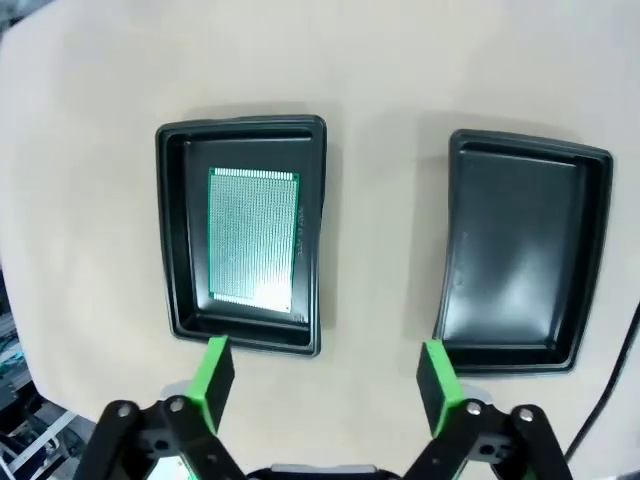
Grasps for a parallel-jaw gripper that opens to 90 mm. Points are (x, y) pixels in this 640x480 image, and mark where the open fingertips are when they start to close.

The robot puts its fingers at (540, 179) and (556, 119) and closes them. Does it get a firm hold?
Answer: Yes

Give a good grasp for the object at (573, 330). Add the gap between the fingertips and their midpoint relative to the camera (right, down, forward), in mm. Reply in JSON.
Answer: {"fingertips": [[419, 249], [470, 248]], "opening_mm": 41, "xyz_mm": [98, 0, 266]}

